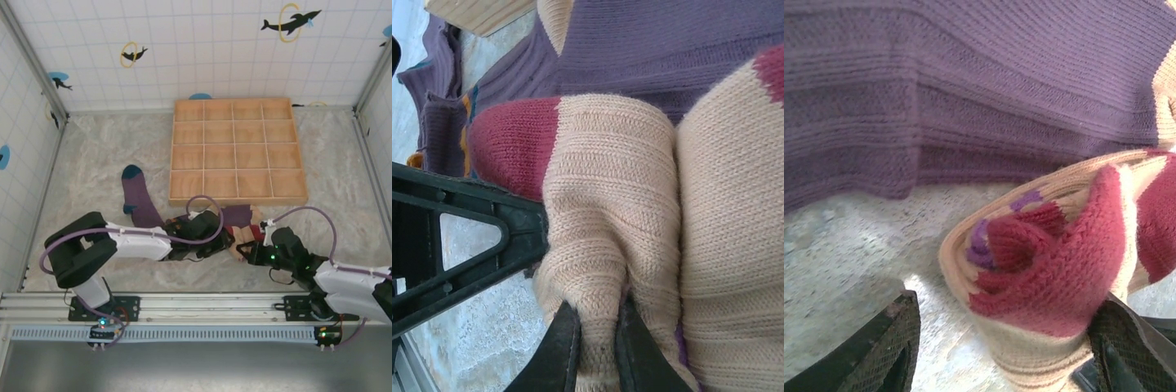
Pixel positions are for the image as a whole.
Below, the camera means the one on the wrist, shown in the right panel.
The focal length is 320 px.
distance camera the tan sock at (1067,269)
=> About 0.074m
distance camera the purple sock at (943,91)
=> About 0.079m
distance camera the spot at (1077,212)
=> About 0.087m
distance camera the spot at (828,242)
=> About 0.082m
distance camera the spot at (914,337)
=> About 0.092m
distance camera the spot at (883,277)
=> About 0.093m
